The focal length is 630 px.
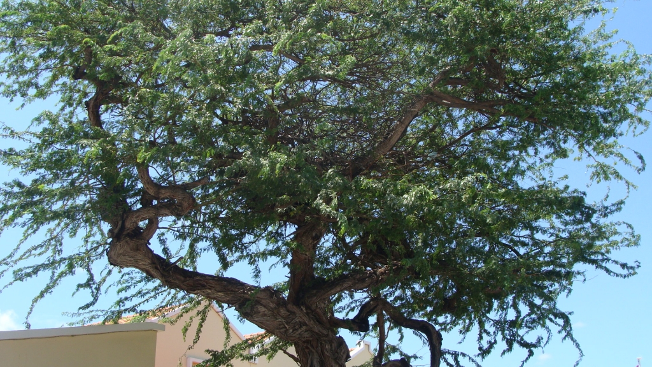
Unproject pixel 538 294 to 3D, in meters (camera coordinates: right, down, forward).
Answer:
(3.05, 1.59, 9.05)

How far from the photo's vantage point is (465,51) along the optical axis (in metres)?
9.42

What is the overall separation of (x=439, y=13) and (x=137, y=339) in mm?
7968

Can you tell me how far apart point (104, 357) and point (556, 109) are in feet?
29.3

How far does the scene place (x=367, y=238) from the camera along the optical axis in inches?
406

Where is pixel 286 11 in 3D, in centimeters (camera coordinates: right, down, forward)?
(-60, -259, 948)

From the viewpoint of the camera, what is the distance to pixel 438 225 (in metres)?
9.30

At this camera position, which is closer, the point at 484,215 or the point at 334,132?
the point at 484,215

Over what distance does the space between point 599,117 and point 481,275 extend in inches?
118

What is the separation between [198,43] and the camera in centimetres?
865

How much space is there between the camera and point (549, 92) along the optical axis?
9430mm

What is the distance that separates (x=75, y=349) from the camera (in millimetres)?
11680

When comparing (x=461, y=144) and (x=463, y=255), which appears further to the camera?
(x=461, y=144)

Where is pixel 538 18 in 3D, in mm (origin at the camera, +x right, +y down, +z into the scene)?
(3184, -2470, 9422)

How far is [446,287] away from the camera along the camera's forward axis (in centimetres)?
1067

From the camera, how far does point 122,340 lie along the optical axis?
464 inches

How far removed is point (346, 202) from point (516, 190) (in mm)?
2528

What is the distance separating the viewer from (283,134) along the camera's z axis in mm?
10000

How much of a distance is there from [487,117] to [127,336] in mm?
7737

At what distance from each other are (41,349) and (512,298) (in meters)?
8.57

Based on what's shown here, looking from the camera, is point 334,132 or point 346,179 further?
point 334,132
